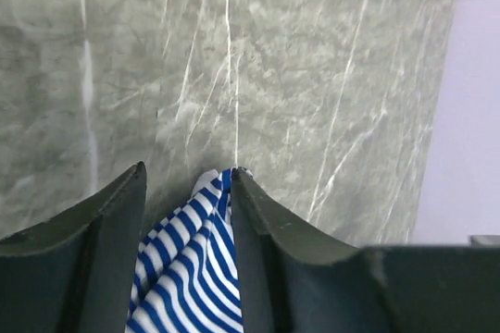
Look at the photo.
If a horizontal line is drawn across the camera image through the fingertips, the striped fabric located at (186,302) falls below it.
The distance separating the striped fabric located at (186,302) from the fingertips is 94 mm.
